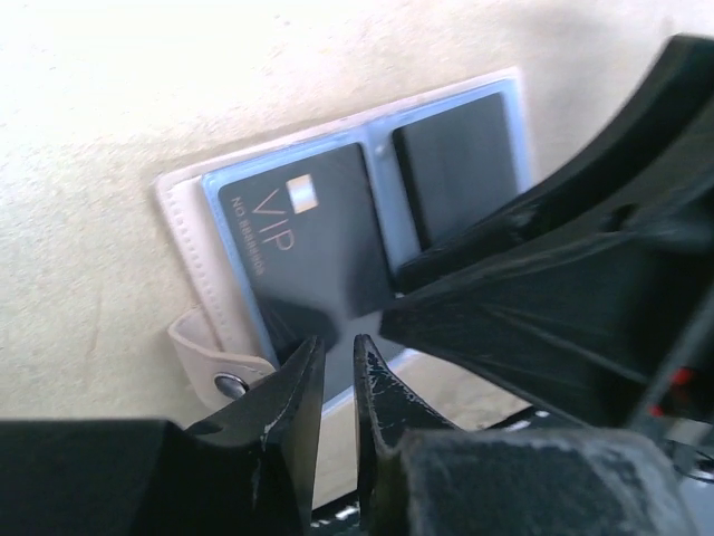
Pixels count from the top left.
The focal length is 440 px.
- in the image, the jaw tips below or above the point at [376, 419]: above
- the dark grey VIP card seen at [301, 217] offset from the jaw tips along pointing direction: 3.1 cm
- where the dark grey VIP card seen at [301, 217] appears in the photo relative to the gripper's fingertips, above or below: above
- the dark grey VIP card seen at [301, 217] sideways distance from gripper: 1.2 cm left
